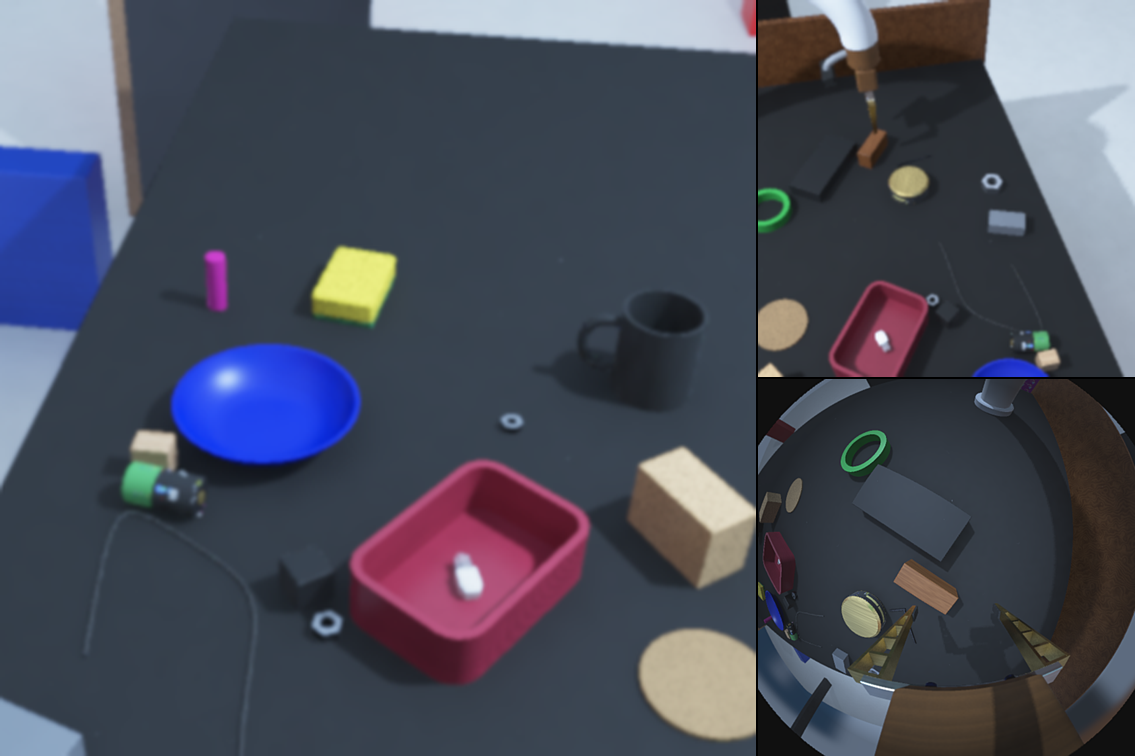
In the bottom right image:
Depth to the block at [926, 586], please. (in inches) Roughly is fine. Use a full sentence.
In camera coordinates, the block at [926, 586] has a depth of 7 in.
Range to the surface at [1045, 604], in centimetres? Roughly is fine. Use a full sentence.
In camera coordinates, the surface at [1045, 604] has a depth of 24 cm.
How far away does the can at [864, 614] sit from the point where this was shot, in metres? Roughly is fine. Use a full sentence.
In camera coordinates, the can at [864, 614] has a depth of 0.19 m.
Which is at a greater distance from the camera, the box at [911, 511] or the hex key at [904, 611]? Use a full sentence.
Between the hex key at [904, 611] and the box at [911, 511], the one that lies farther from the camera is the hex key.
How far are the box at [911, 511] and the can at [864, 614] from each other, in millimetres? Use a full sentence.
distance from the box at [911, 511] to the can at [864, 614] is roughly 178 mm
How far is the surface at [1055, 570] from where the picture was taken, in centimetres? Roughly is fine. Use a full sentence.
The estimated depth of the surface at [1055, 570] from the camera is 22 cm.
